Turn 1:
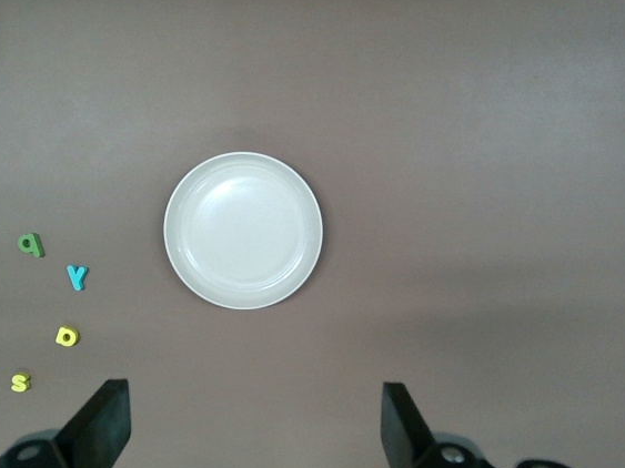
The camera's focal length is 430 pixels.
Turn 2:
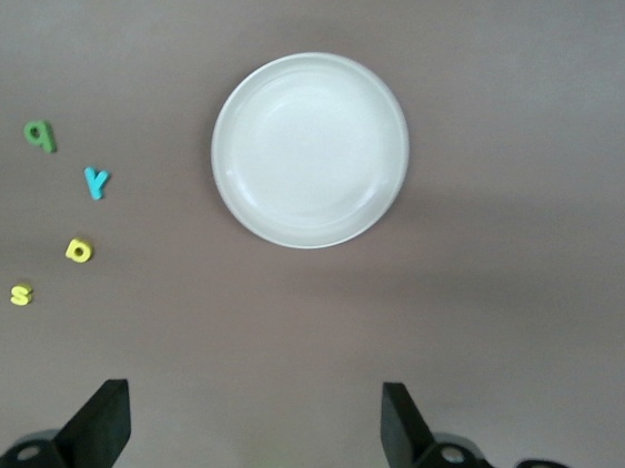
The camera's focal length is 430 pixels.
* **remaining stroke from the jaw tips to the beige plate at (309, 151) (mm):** 308
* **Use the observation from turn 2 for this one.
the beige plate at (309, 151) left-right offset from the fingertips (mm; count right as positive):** 36
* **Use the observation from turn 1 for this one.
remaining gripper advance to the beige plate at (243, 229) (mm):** 399
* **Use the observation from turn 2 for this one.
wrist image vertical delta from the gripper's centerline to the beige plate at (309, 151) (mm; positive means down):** -115
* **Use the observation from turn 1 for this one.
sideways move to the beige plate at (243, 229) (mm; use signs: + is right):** -43
